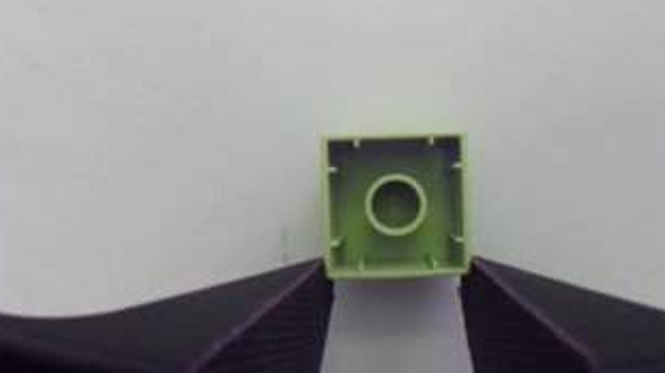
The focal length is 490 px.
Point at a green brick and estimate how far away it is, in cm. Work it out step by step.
Location: (397, 209)
Edges: (324, 205), (464, 205)
Span in the image = 464 - 324 = 140 px
True span ~ 3.1 cm
Depth = focal length * true span / span in the image = 490 * 3.1 / 140 = 10.8 cm
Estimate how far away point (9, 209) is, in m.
0.120
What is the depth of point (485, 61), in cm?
13.0
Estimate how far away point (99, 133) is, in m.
0.124
